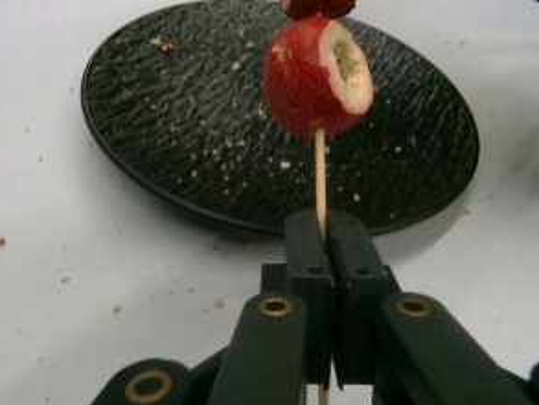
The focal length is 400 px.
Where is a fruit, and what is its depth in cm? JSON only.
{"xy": [319, 87], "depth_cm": 9.1}
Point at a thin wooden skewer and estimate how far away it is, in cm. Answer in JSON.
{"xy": [319, 133], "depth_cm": 9.9}
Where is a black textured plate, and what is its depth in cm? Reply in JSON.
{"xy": [177, 115], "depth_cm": 20.3}
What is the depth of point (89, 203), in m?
0.173
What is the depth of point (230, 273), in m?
0.162
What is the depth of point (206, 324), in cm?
14.6
